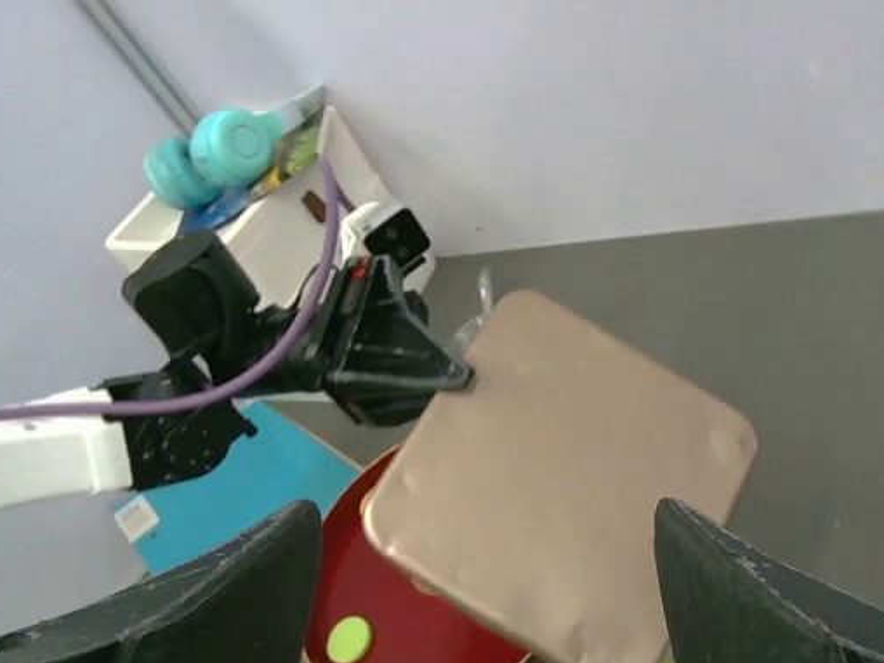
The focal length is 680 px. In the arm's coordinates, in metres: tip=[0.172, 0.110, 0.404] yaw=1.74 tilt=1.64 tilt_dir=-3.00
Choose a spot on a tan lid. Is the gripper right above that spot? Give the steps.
Tan lid: pixel (516, 498)
Where the gripper would land: below the picture
Gap right in the picture ≈ -0.058 m
Gap up in the picture ≈ 0.140 m
Picture right, in the arm's axes = (cos(yaw), sin(yaw)) = (cos(1.74), sin(1.74)) = (-0.168, 0.986)
Picture up, in the arm's axes = (-sin(yaw), cos(yaw)) = (-0.986, -0.168)
Move = gap right · picture right + gap up · picture up = -0.058 · (-0.168, 0.986) + 0.140 · (-0.986, -0.168) = (-0.128, -0.081) m
Target = tip + move = (0.172, 0.110) + (-0.128, -0.081) = (0.044, 0.029) m
Distance to move = √((-0.128)² + (-0.081)²) = 0.151 m
Lined up (within 0.02 m)? 0.151 ≥ 0.02, so no
